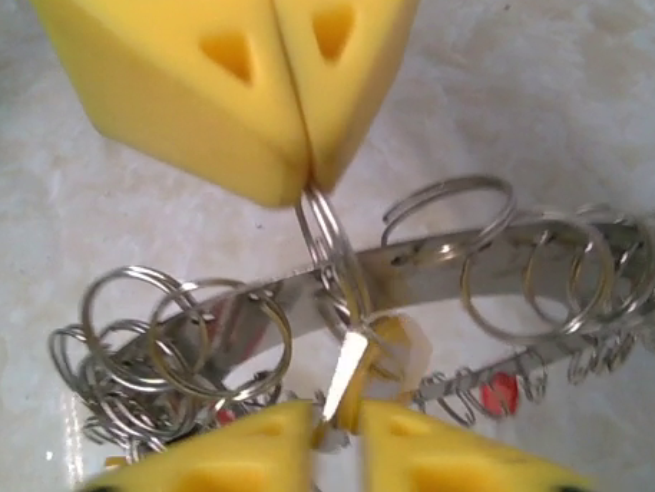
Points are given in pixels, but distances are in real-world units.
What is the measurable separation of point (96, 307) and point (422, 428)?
0.942 ft

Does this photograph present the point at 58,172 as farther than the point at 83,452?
Yes

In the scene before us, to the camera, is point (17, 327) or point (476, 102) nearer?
point (17, 327)

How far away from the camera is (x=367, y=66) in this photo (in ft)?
0.204

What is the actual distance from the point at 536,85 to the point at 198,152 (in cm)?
39.6

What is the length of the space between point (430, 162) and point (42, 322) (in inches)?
10.10

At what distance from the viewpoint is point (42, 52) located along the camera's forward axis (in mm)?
457

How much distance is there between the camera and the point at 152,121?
0.224 feet

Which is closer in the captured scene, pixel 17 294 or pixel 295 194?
pixel 295 194

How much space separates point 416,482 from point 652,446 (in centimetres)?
26.2

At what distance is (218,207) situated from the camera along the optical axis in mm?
363

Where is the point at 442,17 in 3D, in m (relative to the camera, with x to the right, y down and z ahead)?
(0.096, -0.190, 0.458)

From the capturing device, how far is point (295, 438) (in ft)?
0.257

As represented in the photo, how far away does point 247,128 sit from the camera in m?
0.060

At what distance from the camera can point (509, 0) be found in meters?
0.468

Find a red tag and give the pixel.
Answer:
(496,393)

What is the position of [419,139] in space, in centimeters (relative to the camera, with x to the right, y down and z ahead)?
(6.3, -7.4, 38.6)

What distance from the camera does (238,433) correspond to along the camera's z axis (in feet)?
0.259
